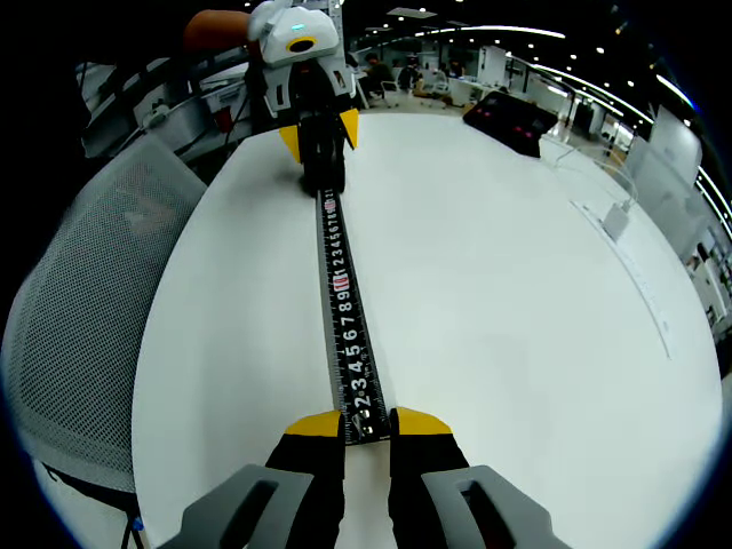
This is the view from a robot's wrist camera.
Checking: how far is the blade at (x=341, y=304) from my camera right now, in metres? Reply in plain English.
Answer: The camera sees the blade at (x=341, y=304) at a depth of 0.15 m.
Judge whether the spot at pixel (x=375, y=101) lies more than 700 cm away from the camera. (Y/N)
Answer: N
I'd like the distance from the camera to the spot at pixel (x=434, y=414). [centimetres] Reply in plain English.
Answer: From the viewpoint of this photo, the spot at pixel (x=434, y=414) is 12 cm away.
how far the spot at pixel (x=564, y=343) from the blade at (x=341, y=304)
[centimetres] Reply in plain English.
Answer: A string stretched from the spot at pixel (x=564, y=343) to the blade at (x=341, y=304) would measure 17 cm.
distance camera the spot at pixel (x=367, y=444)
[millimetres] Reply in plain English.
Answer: From where the picture was taken, the spot at pixel (x=367, y=444) is about 110 mm away.
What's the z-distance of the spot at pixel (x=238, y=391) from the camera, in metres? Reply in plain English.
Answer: From where the picture was taken, the spot at pixel (x=238, y=391) is about 0.13 m away.
